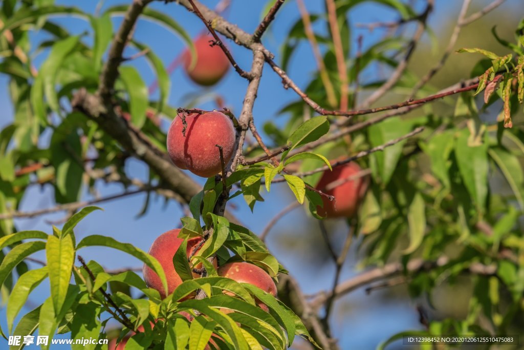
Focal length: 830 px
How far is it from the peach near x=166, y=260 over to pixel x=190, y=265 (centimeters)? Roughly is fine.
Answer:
3 cm
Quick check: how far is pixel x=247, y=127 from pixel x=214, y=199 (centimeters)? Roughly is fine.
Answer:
8 cm
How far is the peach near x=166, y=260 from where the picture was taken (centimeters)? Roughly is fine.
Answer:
80 cm
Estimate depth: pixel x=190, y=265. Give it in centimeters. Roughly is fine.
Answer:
79 cm
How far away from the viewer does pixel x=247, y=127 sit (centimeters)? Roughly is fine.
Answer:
82 cm
